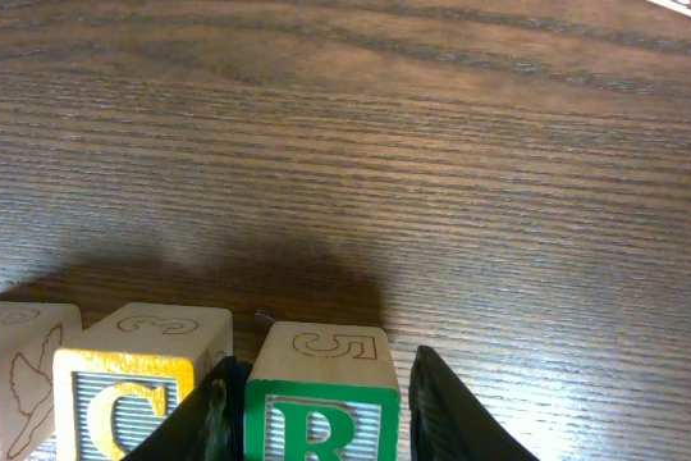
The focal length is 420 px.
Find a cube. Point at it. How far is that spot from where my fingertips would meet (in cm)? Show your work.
Where the fingertips would meet: pixel (312, 378), depth ≈ 9.5 cm
Cube: pixel (323, 396), depth ≈ 7.6 cm
Forward = object depth − fingertip depth = 7.6 − 9.5 = -1.9 cm
Right of the fingertips ≈ 0.2 cm
Down from the fingertips ≈ -0.4 cm
Straight-line distance = √(forward² + right² + down²) = √((-1.9)² + 0.2² + (-0.4)²) = 2.0 cm
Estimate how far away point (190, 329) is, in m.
0.095
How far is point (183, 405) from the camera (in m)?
0.069
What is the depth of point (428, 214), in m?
0.104
